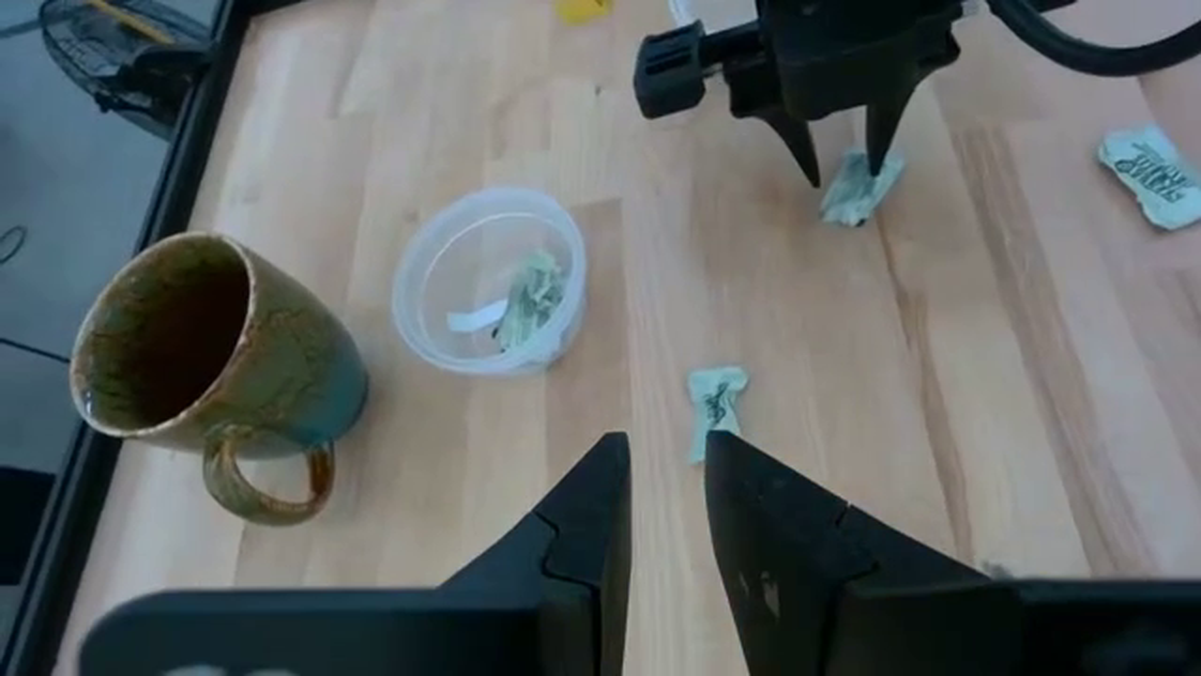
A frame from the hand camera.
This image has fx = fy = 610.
<question>From this photo, how wide is the mug? Report lengths in m. Tell me briefly.</question>
<answer>Maybe 0.089m.</answer>
<question>I want to know how far the mug is from the camera. Report lengths in m. Tell me briefly.</question>
<answer>Close to 0.266m.</answer>
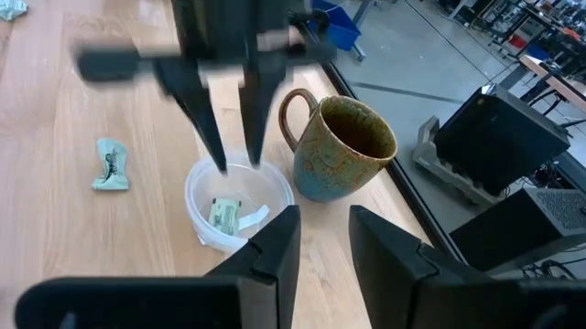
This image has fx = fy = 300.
<question>I want to know how far the mug is from the camera. Report lengths in m. Tell me briefly.</question>
<answer>Close to 0.290m.</answer>
